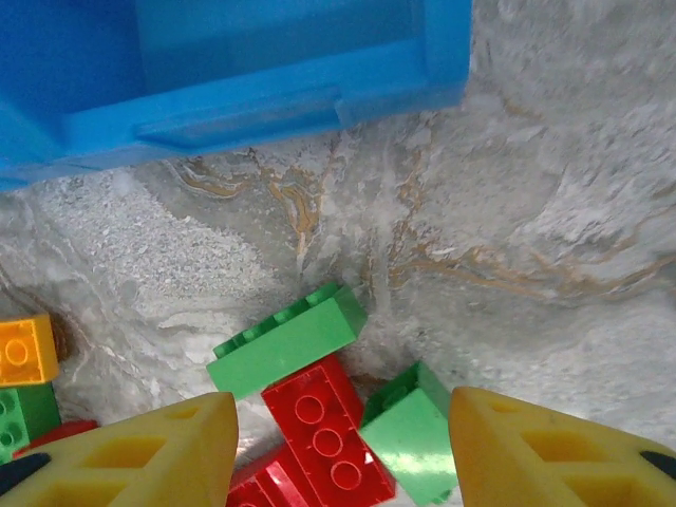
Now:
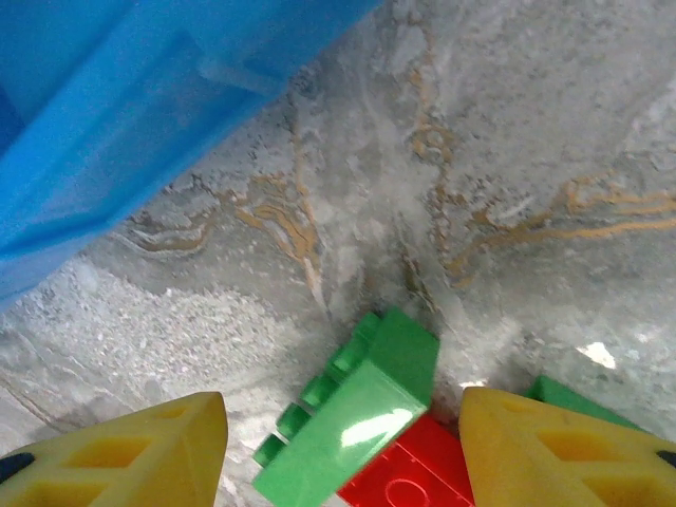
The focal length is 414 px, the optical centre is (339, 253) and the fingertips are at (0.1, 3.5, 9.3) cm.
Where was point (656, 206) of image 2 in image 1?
[513, 278]
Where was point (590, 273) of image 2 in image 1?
[469, 304]
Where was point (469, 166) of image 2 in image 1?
[427, 216]
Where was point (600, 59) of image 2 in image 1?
[511, 190]
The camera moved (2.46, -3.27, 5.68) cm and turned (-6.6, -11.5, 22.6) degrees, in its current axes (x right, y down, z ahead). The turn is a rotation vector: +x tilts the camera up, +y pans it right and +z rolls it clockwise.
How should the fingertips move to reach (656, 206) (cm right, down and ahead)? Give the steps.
In image 1: (513, 278)
Lens distortion: small
With the camera's turn undone = (513, 278) rotated by (6.6, 11.5, -22.6) degrees = (607, 136)
Parallax in y = 136 - 206 = -70 px
Pixels from centre = 136 - 253 = -117 px
Depth = (focal length · move down - pixels from centre · move ahead) / parallax = (414 · (-3.27) - (-117) · 5.68) / (-70) = (-1353.78 - (-664.56)) / (-70) = -689.22 / (-70) = 9.8 cm
Right of the camera = (x - centre x) · depth / focal length = (656 - 339) · 9.8 / 414 = 7.5 cm
Down from the camera = (y - centre y) · depth / focal length = (206 - 253) · 9.8 / 414 = -1.1 cm
From the fingertips = (right, down, depth) - fingertips = (7.5, -1.1, 9.8) - (0.1, 3.5, 9.3) = (7.4, -4.6, 0.5) cm
If I closed now, would that point be between the fingertips? no
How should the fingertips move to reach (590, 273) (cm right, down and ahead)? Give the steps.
In image 1: (469, 304)
Lens distortion: small
With the camera's turn undone = (469, 304) rotated by (6.6, 11.5, -22.6) degrees = (567, 184)
Parallax in y = 184 - 273 = -89 px
Pixels from centre = 184 - 253 = -69 px
Depth = (focal length · move down - pixels from centre · move ahead) / parallax = (414 · (-3.27) - (-69) · 5.68) / (-89) = (-1353.78 - (-391.92)) / (-89) = -961.86 / (-89) = 10.8 cm
Right of the camera = (x - centre x) · depth / focal length = (590 - 339) · 10.8 / 414 = 6.5 cm
Down from the camera = (y - centre y) · depth / focal length = (273 - 253) · 10.8 / 414 = 0.5 cm
From the fingertips = (right, down, depth) - fingertips = (6.5, 0.5, 10.8) - (0.1, 3.5, 9.3) = (6.4, -3.0, 1.5) cm
If I closed now, would that point be between the fingertips? no
